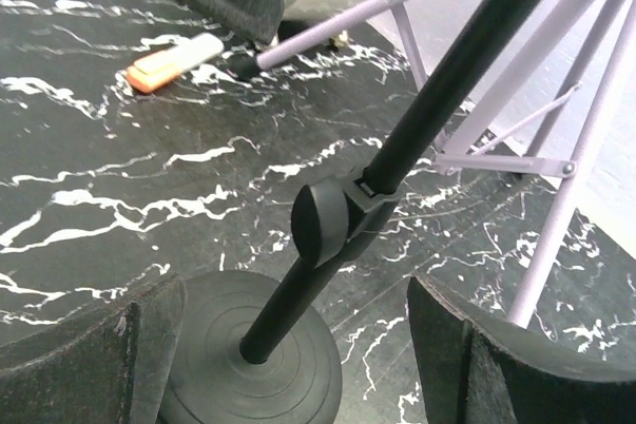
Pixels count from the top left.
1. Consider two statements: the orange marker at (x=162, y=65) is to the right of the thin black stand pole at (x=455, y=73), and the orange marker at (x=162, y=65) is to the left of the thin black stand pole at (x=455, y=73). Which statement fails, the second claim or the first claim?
the first claim
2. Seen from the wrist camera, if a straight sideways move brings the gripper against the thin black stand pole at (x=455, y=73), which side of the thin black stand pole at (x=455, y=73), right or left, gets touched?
left
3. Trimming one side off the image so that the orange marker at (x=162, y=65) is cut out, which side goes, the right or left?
left
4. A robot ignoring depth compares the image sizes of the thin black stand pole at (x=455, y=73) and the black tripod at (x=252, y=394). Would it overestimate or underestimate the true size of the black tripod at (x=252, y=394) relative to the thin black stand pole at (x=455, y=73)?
underestimate
